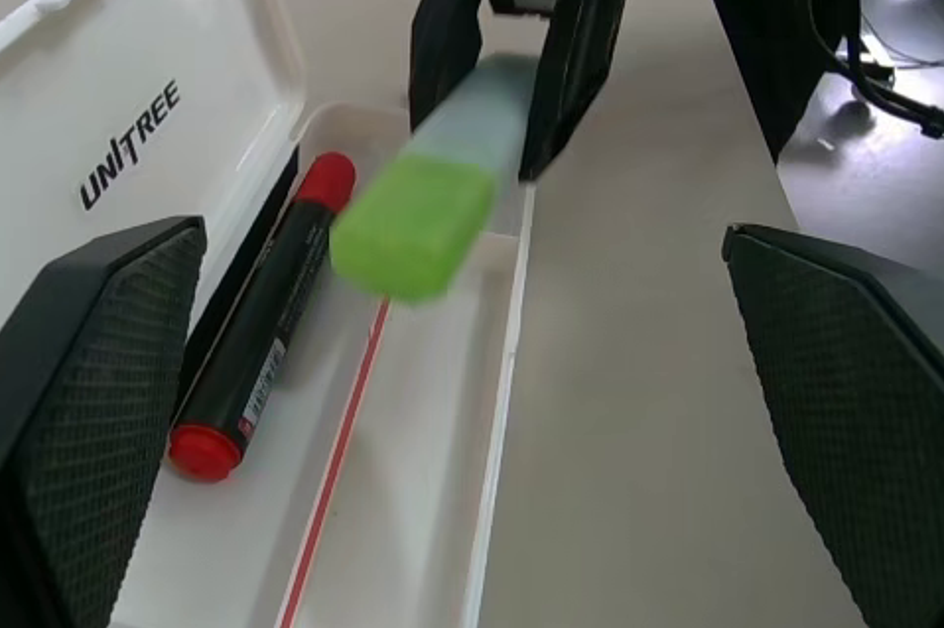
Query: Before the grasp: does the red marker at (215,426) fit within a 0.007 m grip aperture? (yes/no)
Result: No
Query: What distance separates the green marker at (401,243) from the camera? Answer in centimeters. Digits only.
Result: 14.8
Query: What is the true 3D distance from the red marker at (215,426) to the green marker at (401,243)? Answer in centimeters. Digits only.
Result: 7.2
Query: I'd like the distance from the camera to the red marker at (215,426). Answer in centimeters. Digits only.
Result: 18.3
